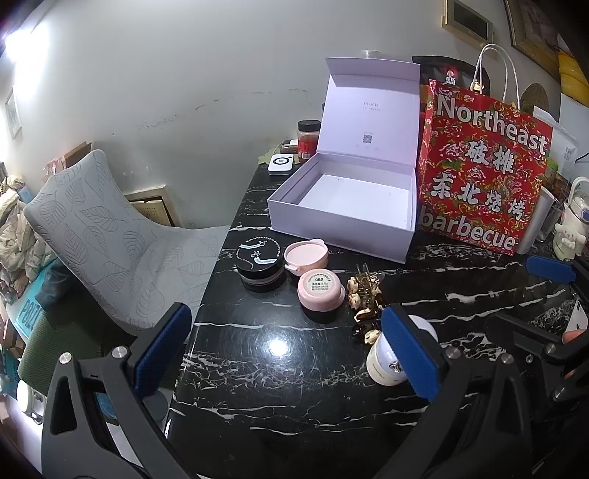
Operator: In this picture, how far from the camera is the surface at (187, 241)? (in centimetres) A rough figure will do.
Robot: About 83 centimetres.
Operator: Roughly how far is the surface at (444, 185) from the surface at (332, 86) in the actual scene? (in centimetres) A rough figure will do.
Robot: About 36 centimetres.
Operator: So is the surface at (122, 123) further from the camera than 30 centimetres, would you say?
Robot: Yes.
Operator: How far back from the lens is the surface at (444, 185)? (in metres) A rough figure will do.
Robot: About 0.29 metres.
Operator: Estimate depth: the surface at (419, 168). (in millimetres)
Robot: About 374 millimetres.
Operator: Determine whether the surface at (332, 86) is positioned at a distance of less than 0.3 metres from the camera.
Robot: No.
